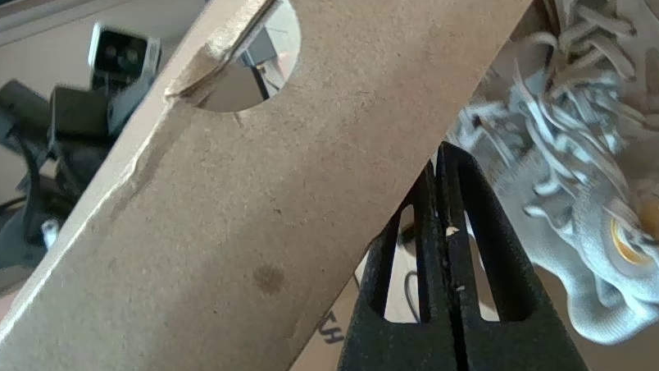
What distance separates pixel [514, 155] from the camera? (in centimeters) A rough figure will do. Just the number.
27
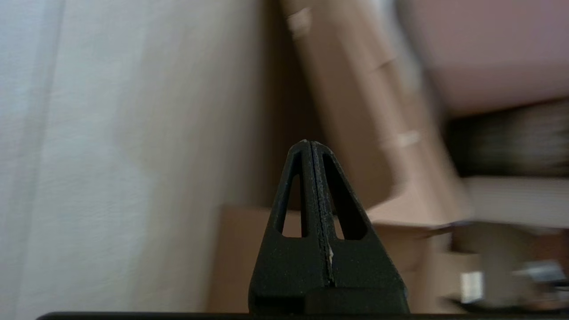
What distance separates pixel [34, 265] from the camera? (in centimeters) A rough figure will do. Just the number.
14
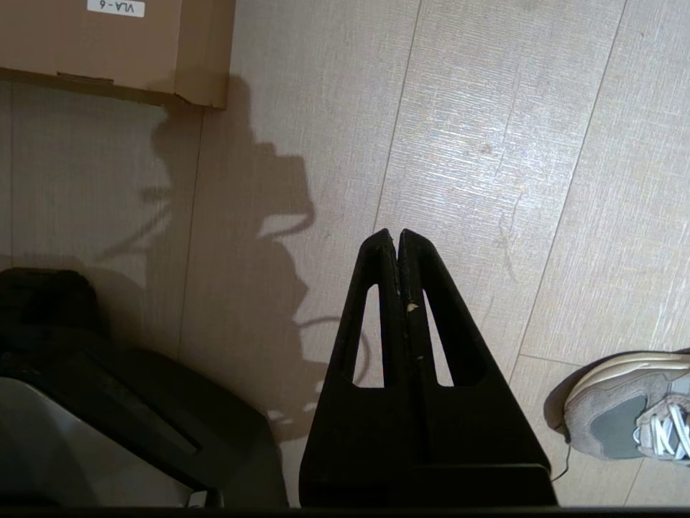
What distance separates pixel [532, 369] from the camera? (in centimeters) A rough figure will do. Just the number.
54
